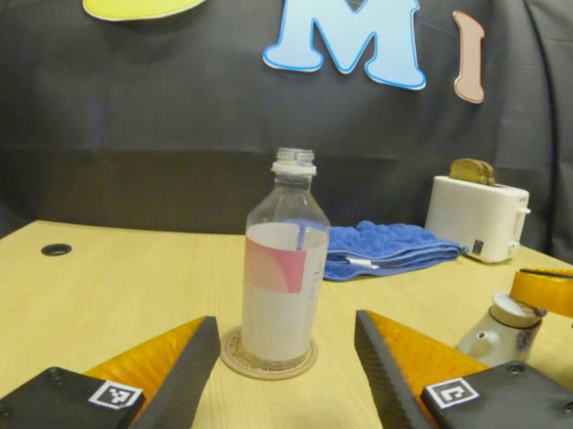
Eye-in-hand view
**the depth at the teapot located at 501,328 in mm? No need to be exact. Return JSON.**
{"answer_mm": 193}

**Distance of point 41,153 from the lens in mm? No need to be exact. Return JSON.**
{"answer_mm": 434}

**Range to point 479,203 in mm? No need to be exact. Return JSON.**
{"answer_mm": 522}

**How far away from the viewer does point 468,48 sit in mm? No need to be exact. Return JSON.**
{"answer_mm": 583}

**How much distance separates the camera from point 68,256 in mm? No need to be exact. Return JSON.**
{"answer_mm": 395}

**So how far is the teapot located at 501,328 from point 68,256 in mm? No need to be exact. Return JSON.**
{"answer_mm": 591}

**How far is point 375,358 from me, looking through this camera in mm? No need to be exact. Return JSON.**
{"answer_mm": 109}

